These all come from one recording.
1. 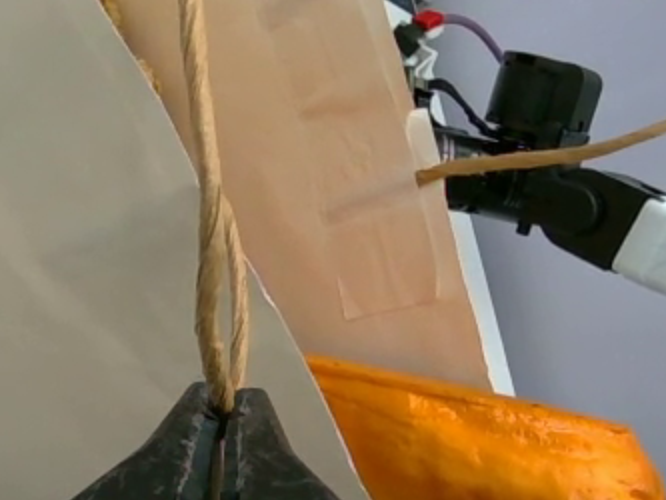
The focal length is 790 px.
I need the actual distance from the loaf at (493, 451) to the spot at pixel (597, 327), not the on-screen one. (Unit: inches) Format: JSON {"result_in": 30.0}
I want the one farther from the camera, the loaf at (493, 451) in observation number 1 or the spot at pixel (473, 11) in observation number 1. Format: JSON {"result": "spot at pixel (473, 11) in observation number 1"}
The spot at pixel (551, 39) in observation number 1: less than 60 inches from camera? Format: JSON {"result": true}
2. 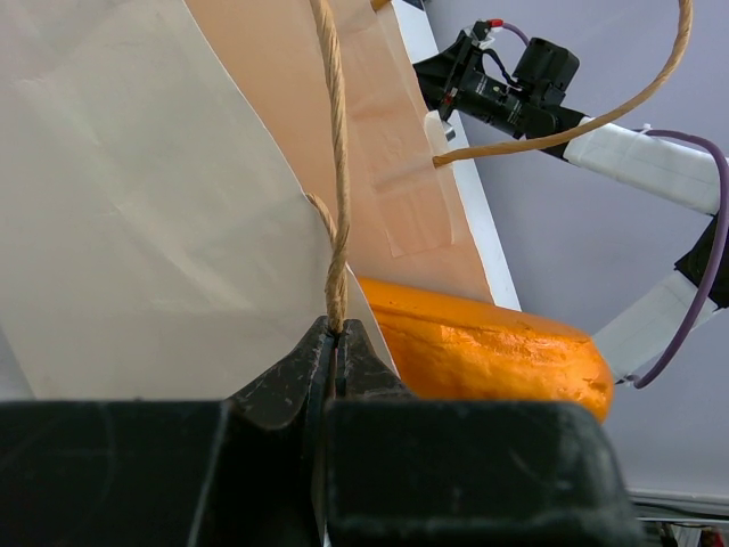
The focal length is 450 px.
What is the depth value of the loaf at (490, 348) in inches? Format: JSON {"result_in": 5.9}
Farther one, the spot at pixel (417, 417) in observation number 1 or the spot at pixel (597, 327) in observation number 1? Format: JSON {"result": "spot at pixel (597, 327) in observation number 1"}
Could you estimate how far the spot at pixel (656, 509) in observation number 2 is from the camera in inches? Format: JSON {"result_in": 29.0}
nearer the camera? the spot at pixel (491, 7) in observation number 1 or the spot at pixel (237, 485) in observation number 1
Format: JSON {"result": "spot at pixel (237, 485) in observation number 1"}
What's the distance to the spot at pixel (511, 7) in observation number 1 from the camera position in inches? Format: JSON {"result_in": 40.1}
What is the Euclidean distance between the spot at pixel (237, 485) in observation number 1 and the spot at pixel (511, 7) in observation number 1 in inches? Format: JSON {"result_in": 39.7}
